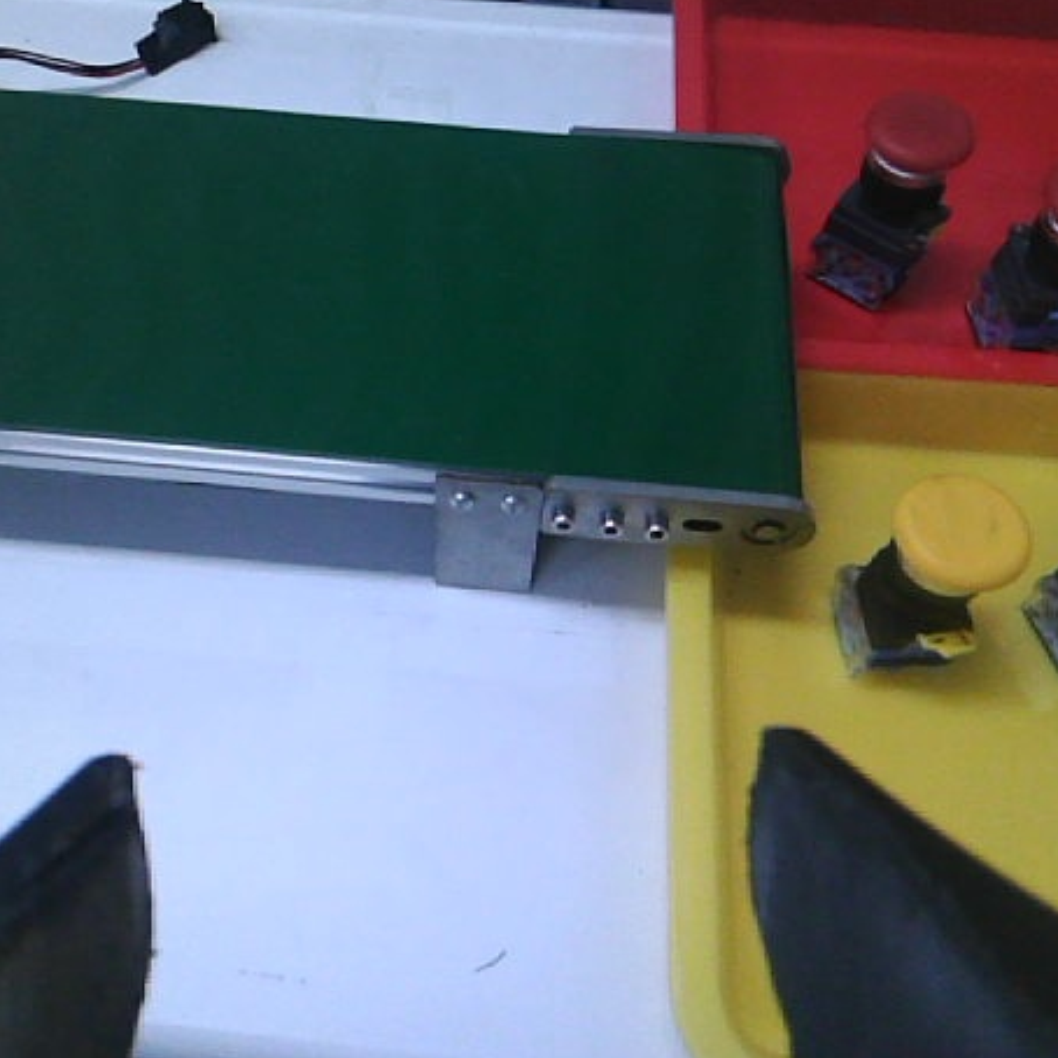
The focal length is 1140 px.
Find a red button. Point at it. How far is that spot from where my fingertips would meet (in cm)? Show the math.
Where the fingertips would meet: pixel (464, 830), depth ≈ 11.7 cm
Red button: pixel (921, 133), depth ≈ 40.8 cm
Forward = object depth − fingertip depth = 40.8 − 11.7 = 29.1 cm
Right of the fingertips ≈ 16.9 cm
Down from the fingertips ≈ -16.7 cm
Straight-line distance = √(forward² + right² + down²) = √(29.1² + 16.9² + (-16.7)²) = 37.6 cm
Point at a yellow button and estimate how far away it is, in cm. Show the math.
Location: (963, 537)
Edges: (961, 476), (961, 595)
Span in pixels = 595 − 476 = 119 px
Real span ≈ 3.6 cm
Depth = focal length × real span ÷ span in pixels = 1140 × 3.6 ÷ 119 = 34.5 cm
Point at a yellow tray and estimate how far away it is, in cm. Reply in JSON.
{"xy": [1056, 781], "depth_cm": 36.6}
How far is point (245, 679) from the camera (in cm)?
38.4
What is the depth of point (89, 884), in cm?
9.4
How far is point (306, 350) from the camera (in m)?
0.367
